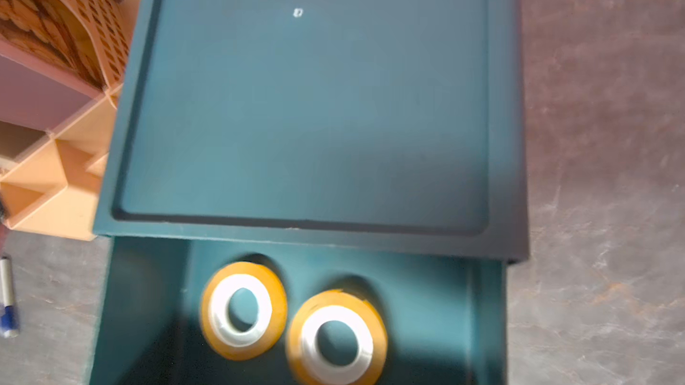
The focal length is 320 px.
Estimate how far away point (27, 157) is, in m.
0.360
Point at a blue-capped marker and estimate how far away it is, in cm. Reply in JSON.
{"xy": [8, 324], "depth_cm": 43.1}
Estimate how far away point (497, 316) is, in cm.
12.1
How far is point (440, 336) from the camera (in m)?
0.172
